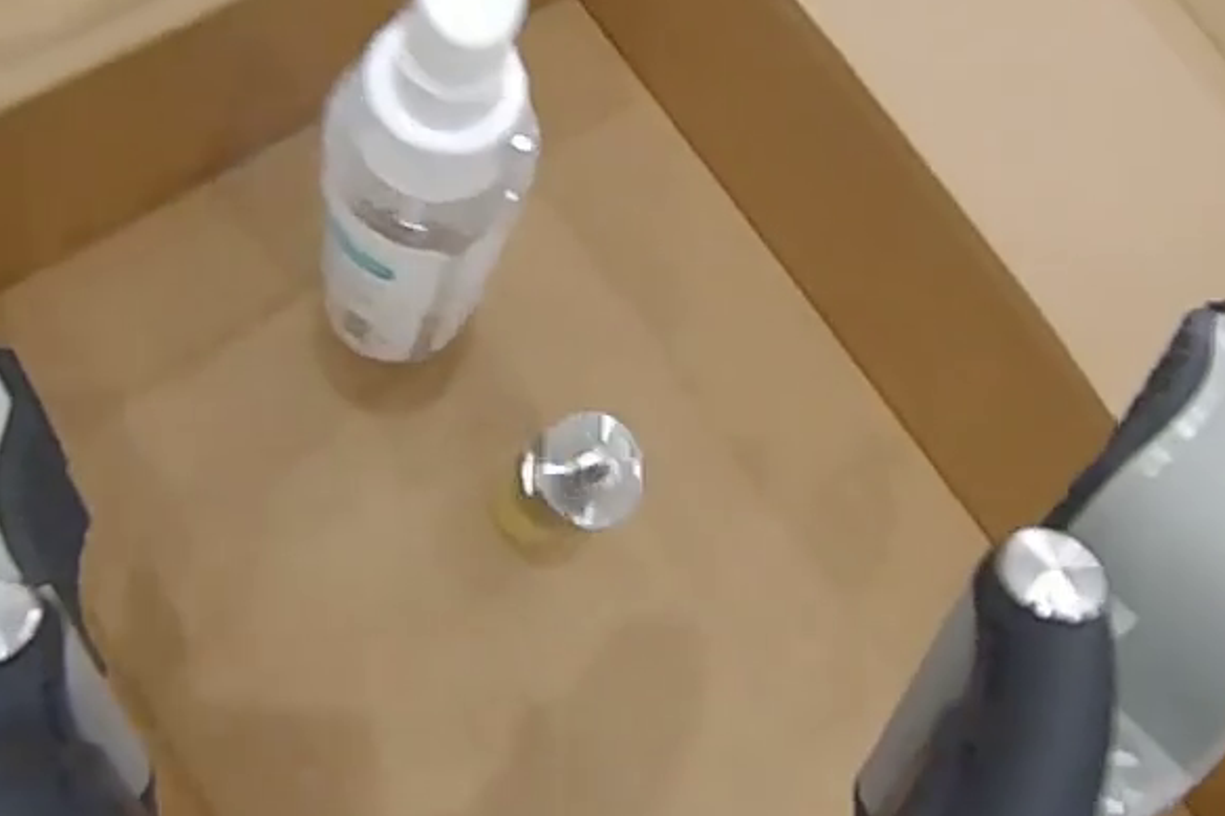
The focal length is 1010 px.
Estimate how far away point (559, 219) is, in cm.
28.1
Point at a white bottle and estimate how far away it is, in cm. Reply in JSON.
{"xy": [435, 143], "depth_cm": 15.7}
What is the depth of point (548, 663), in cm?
24.4
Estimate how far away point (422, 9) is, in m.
0.139
